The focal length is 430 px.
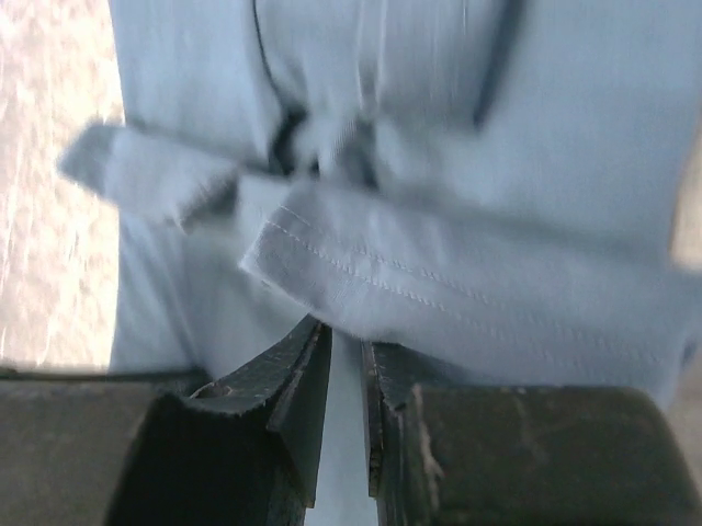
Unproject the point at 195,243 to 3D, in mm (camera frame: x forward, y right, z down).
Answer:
(203, -78, -8)

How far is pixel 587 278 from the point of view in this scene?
103 millimetres

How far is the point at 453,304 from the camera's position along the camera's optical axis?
0.371 feet

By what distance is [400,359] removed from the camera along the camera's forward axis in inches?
3.71

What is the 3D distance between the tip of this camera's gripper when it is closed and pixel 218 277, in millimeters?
78

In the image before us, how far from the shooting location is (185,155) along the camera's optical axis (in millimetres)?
173

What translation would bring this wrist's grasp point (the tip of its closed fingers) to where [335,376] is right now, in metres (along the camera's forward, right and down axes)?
(0.014, -0.004, 0.025)

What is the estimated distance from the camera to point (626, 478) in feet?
0.097

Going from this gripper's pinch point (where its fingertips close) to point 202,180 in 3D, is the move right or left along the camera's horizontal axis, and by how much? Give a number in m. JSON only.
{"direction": "left", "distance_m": 0.056}

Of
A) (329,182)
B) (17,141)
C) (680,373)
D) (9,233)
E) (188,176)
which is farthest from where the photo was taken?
(9,233)

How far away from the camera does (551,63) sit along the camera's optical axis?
106 millimetres

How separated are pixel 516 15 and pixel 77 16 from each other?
26.4cm

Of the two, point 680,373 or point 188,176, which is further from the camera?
point 188,176

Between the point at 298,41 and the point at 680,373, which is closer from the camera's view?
the point at 680,373

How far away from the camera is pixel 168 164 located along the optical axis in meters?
0.178

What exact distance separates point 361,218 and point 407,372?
0.172 feet

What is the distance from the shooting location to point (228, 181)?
0.162m

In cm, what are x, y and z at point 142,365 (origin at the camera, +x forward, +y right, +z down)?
(24.1, -12.3, 5.9)

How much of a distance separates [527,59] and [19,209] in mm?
418

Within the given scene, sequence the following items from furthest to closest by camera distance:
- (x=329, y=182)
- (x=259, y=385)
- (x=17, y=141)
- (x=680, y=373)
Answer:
(x=17, y=141) > (x=329, y=182) > (x=680, y=373) > (x=259, y=385)

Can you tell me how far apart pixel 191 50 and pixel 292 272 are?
0.377ft

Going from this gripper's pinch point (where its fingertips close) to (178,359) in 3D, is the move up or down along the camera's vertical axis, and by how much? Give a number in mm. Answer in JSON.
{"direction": "down", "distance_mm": 33}

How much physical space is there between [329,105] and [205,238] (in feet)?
0.300

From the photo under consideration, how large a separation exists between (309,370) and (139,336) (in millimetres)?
181

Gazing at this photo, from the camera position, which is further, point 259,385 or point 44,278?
point 44,278

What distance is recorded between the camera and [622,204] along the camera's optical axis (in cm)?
10.1

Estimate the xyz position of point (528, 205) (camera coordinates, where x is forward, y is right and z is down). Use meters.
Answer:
(0.112, 0.044, -0.014)
